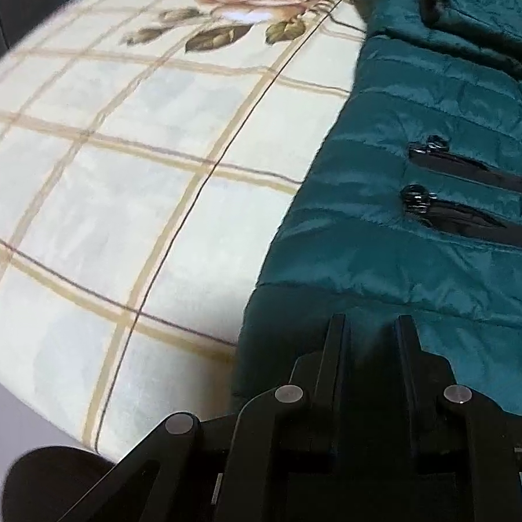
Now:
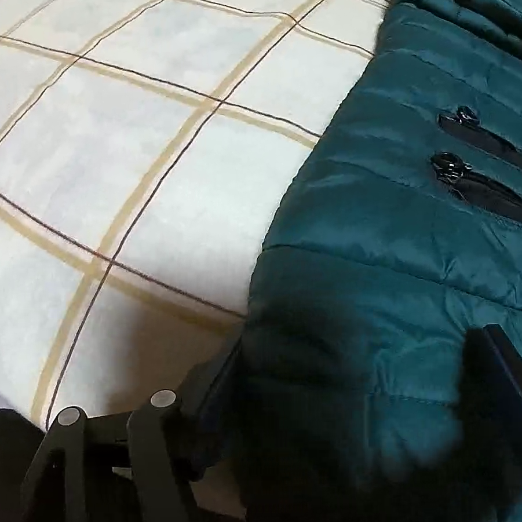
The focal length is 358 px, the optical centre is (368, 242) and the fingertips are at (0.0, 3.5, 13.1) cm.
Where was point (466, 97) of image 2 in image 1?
[437, 124]
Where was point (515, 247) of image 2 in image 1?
[482, 265]
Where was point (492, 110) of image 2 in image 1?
[465, 132]
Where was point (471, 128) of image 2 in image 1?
[440, 156]
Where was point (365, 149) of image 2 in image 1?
[337, 194]
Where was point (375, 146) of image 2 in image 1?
[346, 190]
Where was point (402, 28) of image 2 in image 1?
[374, 64]
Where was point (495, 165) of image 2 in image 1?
[464, 188]
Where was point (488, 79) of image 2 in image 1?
[460, 100]
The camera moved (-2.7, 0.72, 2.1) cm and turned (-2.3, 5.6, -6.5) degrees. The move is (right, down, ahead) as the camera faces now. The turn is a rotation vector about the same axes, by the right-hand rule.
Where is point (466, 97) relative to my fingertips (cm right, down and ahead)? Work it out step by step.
Match in image 1: (437, 124)
Lens distortion: too large to triangulate
Estimated depth ~ 19.4 cm
Right of the camera ~ 5.8 cm
Down from the camera ~ -8.6 cm
Offset = (right, down, depth) - fingertips = (5.8, -8.6, 19.4) - (0.0, 3.5, 13.1) = (5.8, -12.1, 6.3) cm
Is that point where the fingertips would close? no
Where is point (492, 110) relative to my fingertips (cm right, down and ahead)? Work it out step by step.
Match in image 1: (465, 132)
Lens distortion: too large to triangulate
Estimated depth ~ 19.9 cm
Right of the camera ~ 7.6 cm
Down from the camera ~ -8.1 cm
Offset = (right, down, depth) - fingertips = (7.6, -8.1, 19.9) - (0.0, 3.5, 13.1) = (7.6, -11.6, 6.8) cm
Is that point where the fingertips would close? no
